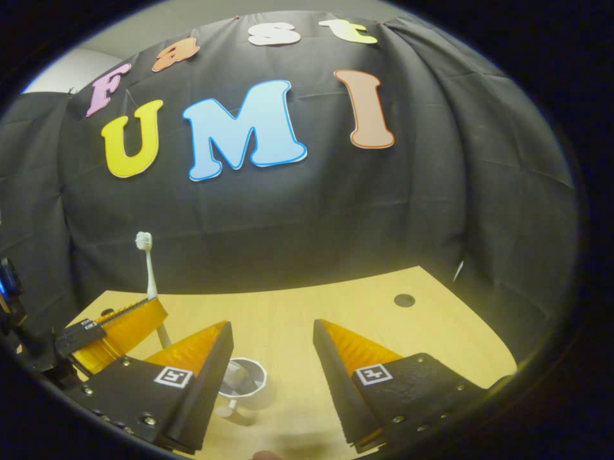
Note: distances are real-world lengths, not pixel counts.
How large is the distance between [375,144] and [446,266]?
557 mm

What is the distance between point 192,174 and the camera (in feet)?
1.730

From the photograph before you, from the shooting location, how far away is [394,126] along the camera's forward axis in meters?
0.508

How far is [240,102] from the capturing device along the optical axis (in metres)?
0.480

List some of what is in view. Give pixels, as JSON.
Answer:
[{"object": "cup", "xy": [247, 383]}]

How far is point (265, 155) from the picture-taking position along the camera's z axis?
520 mm

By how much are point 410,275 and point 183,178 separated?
0.746m

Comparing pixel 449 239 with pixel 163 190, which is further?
pixel 449 239

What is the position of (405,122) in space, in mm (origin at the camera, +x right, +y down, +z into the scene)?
(323, -377, 506)

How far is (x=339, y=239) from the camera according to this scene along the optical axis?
591mm

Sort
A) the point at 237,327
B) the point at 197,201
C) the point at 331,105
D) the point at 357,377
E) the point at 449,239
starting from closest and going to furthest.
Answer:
the point at 357,377
the point at 237,327
the point at 331,105
the point at 197,201
the point at 449,239

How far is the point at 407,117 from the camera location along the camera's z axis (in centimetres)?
50.3

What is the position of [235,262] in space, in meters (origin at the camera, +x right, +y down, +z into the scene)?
(-0.215, 0.112, 0.591)

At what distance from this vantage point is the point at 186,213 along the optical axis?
55.0 centimetres

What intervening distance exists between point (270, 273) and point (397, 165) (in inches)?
20.92

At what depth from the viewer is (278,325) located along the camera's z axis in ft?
1.292

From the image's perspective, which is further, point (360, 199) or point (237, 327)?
point (360, 199)

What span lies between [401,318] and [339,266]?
0.280 m
